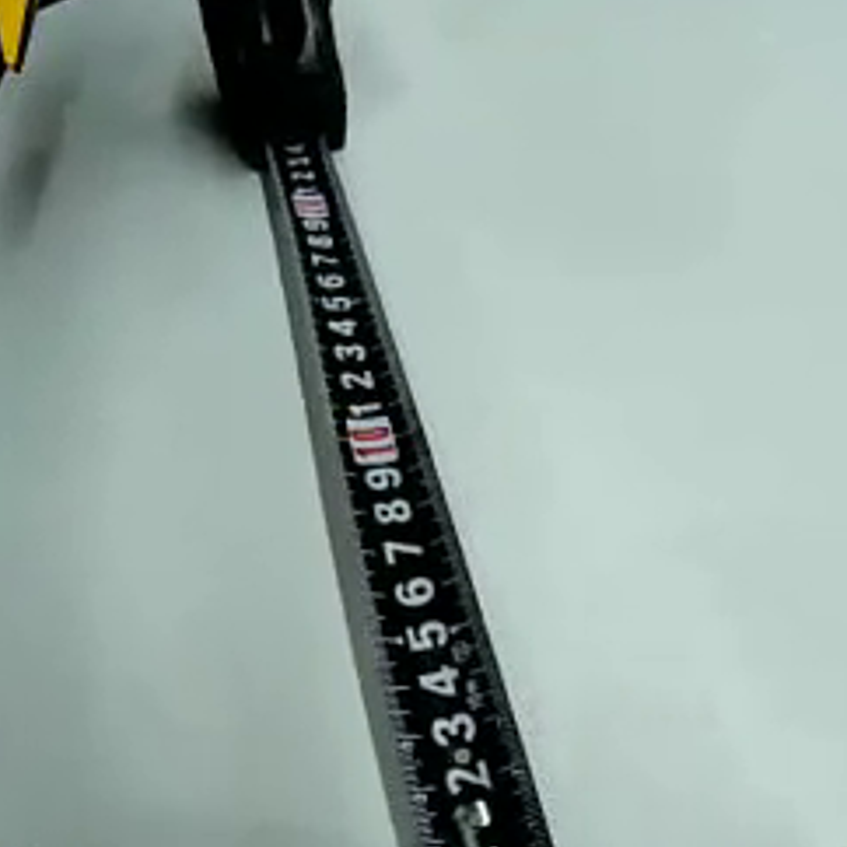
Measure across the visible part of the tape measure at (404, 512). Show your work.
Real span: about 2.6 cm
Endpoints: (335, 535), (445, 500)
Apparent span = sqrt((445 - 335)^2 + (535 - 500)^2) = 115 px
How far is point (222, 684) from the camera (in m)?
0.15
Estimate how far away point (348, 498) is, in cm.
17.1
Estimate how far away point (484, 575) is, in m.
0.16
